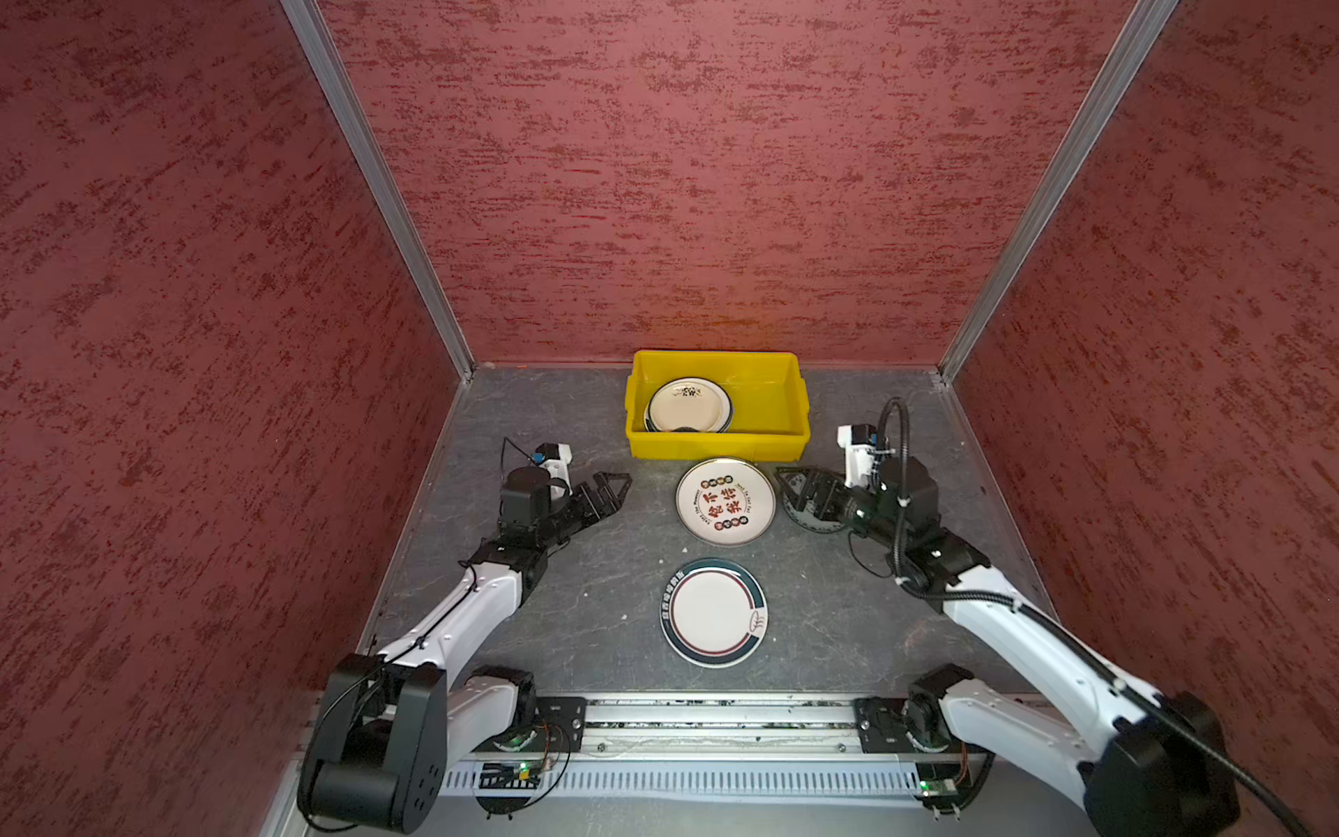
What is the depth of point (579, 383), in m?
1.22
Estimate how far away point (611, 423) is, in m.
1.14
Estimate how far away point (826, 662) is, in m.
0.82
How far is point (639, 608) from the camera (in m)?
0.87
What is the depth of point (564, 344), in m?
1.24
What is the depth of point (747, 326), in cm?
118.9
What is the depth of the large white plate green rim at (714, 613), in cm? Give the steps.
Physical size ≈ 18.3 cm
Edge pixels: (675, 652), (753, 574)
Apparent size = sqrt((753 - 675)^2 + (652 - 574)^2) = 110 px
Focal length ≈ 500 px
Depth = focal length * physical size / apparent size = 500 * 18.3 / 110 = 83.2 cm
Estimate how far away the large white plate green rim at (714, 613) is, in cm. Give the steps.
Physical size ≈ 17.9 cm
Edge pixels: (675, 574), (753, 652)
Apparent size = sqrt((753 - 675)^2 + (652 - 574)^2) = 110 px
Depth = focal length * physical size / apparent size = 500 * 17.9 / 110 = 81.4 cm
